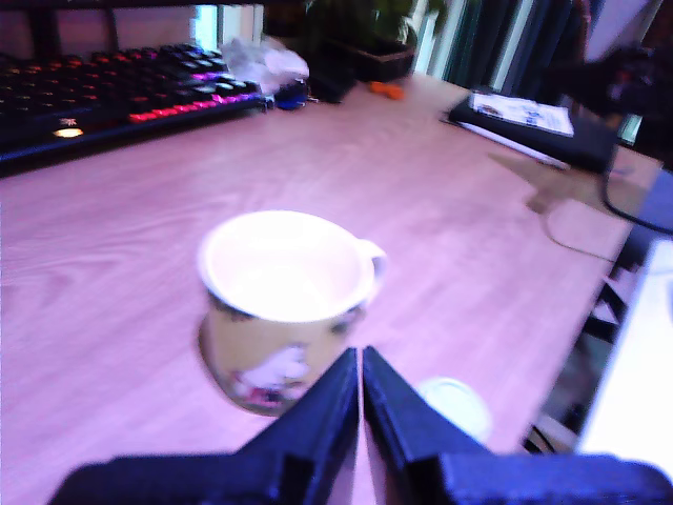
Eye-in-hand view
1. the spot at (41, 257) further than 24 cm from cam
Yes
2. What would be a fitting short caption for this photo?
Gripper approaching a mug on a desk
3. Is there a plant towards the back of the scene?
Yes, there is a leafy plant near the back of the desk.
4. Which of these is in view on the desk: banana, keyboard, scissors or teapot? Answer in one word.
Keyboard
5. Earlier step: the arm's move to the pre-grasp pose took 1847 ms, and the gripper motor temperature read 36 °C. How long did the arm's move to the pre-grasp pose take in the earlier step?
The move to the pre-grasp pose took 1847 ms.
